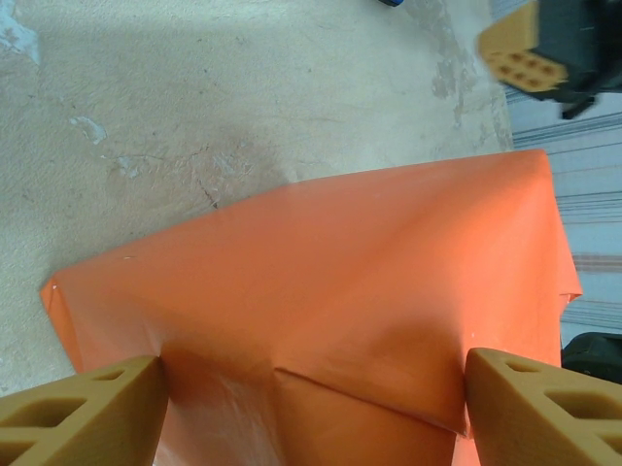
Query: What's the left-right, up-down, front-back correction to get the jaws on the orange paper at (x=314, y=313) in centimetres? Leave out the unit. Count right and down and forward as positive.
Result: (0.1, -2.4, -0.9)
